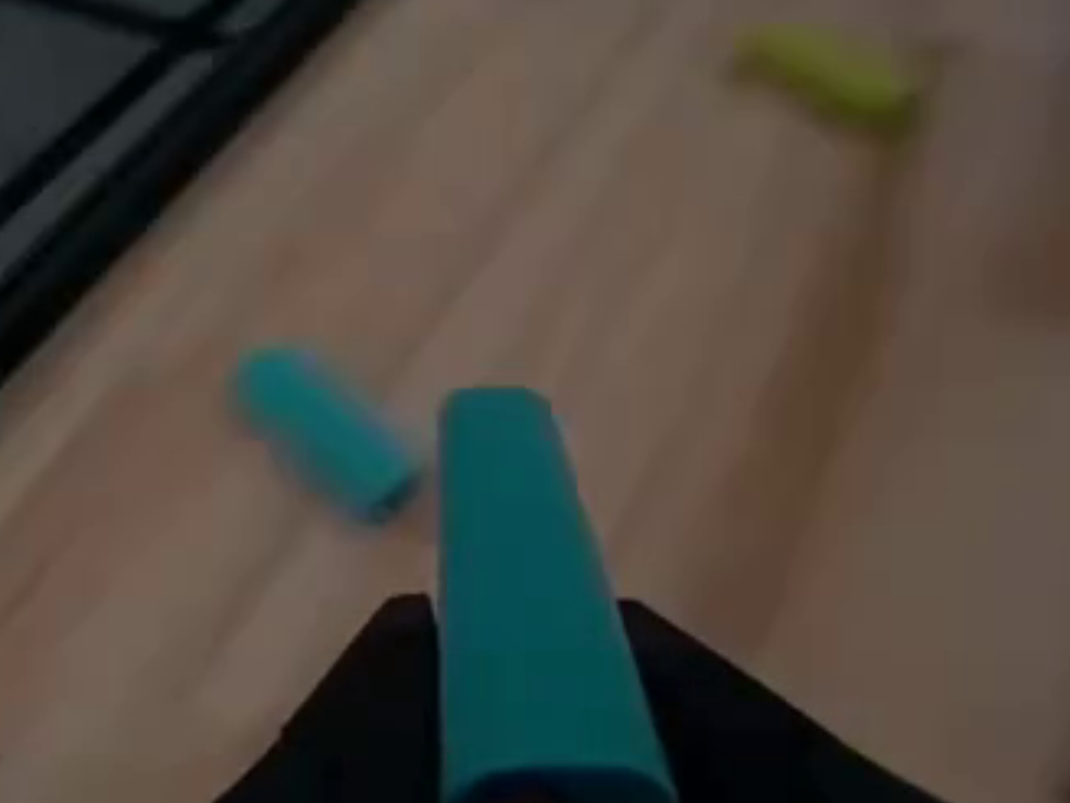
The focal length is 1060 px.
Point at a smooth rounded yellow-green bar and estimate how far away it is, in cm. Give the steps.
Location: (823, 66)
Endpoints: (743, 45), (918, 107)
Size in the image = sqrt((918 - 743)^2 + (107 - 45)^2) = 186 px
Actual size: about 7.6 cm
Distance from the camera = focal length * actual size / size in the image = 1060 * 7.6 / 186 = 43.3 cm
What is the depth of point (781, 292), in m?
0.374
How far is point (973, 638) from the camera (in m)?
0.294
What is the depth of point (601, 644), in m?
0.074
